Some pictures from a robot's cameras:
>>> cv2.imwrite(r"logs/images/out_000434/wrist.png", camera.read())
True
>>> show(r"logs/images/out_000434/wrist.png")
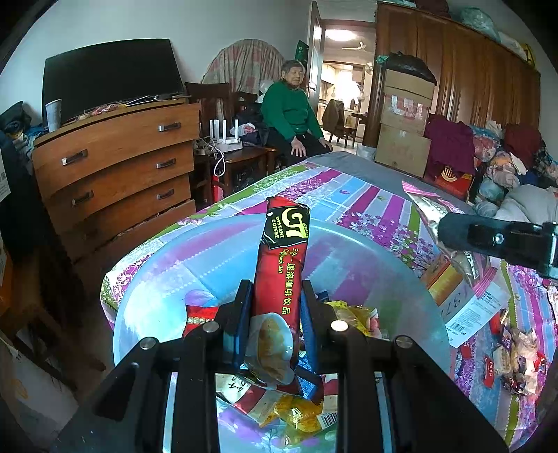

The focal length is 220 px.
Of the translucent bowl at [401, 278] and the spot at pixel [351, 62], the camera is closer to the translucent bowl at [401, 278].
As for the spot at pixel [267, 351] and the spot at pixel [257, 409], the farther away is the spot at pixel [257, 409].
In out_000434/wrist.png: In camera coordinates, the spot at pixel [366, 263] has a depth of 29.5 cm.
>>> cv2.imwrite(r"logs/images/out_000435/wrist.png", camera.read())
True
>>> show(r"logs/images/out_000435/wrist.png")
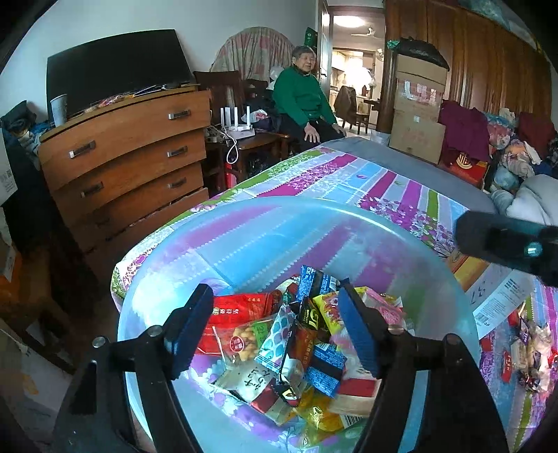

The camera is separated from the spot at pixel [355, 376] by 15.2 cm.
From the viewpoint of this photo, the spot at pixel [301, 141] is 142.2 cm away.
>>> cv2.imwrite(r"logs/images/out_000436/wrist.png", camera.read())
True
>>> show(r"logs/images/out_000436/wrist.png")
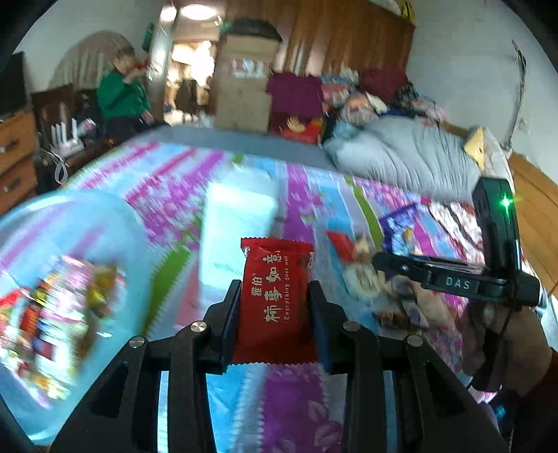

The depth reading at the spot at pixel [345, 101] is 144.7 cm.
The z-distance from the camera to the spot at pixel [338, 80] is 141.2 cm.
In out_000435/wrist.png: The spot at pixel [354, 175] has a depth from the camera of 69.5 cm.
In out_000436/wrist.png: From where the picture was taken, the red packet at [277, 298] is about 10.1 cm away.
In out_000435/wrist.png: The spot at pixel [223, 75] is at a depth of 125.1 cm.
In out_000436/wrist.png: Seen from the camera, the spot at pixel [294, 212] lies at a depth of 53.2 cm.
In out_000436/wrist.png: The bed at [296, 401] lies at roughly 18.9 cm from the camera.
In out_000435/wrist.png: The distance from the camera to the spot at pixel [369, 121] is 369.7 cm.
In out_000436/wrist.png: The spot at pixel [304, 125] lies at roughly 155.5 cm from the camera.
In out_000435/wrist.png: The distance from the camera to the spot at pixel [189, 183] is 107.2 cm.
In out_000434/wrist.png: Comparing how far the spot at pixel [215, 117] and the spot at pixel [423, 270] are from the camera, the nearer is the spot at pixel [423, 270].
